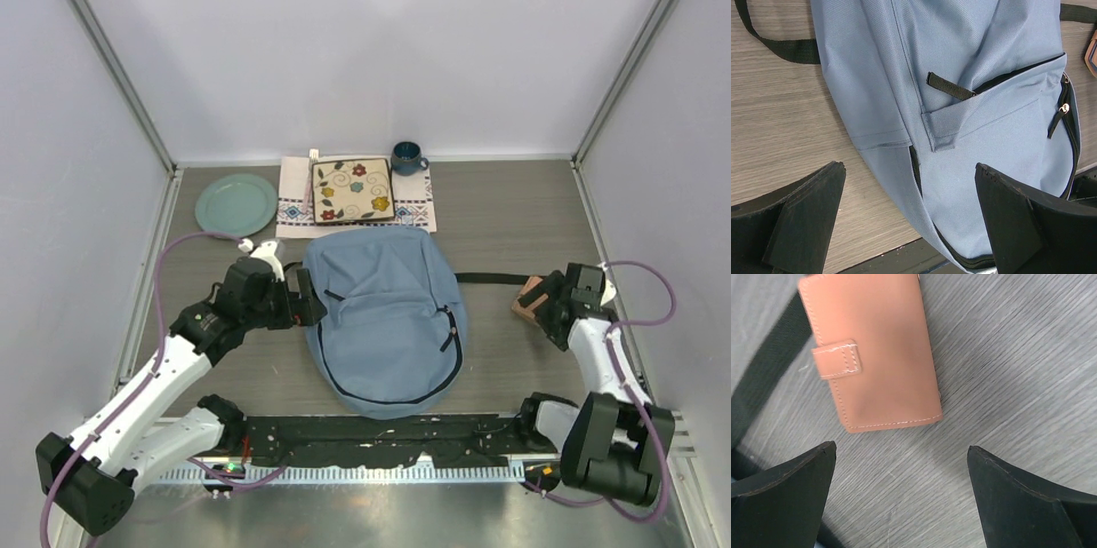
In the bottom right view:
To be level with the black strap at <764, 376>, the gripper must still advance 7.6cm.
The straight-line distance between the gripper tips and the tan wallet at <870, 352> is 6.1cm.
